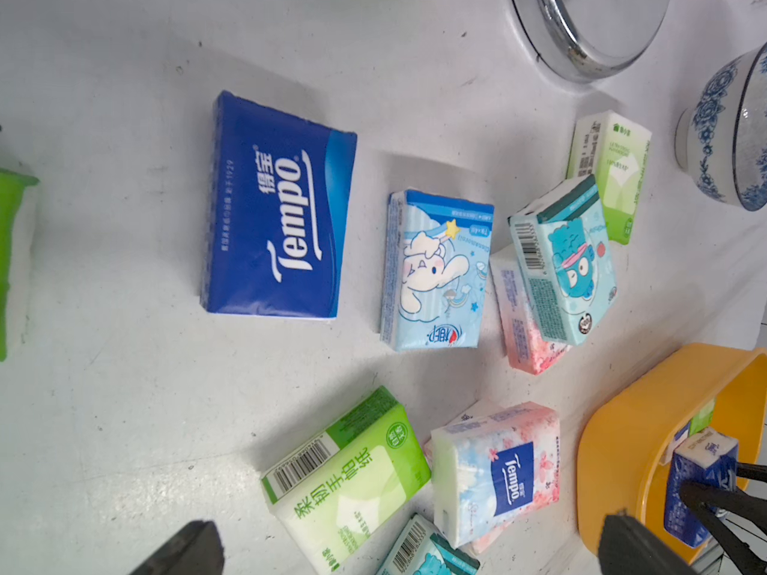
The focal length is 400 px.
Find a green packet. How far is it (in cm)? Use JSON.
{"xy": [337, 487], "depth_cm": 18.7}
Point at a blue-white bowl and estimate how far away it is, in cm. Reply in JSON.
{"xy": [733, 132], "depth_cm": 28.6}
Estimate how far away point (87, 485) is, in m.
0.159
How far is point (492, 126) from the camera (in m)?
0.237
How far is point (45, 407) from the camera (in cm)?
14.7
